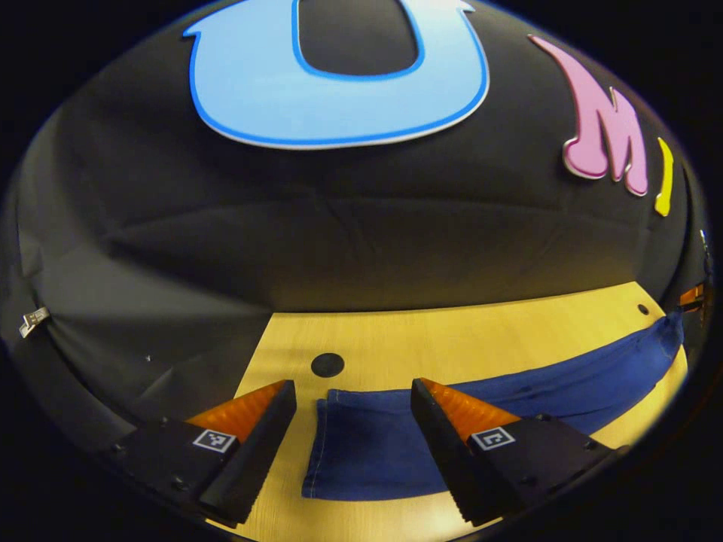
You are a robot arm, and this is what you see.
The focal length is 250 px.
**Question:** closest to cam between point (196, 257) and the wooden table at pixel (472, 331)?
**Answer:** point (196, 257)

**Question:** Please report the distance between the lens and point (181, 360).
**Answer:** 0.376 m

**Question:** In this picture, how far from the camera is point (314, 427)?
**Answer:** 0.265 m

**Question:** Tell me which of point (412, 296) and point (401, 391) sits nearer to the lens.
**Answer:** point (401, 391)

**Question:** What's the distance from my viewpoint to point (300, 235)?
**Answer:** 0.297 m

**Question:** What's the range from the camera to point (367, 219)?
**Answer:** 0.281 m

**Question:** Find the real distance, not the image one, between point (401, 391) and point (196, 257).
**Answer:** 0.387 m

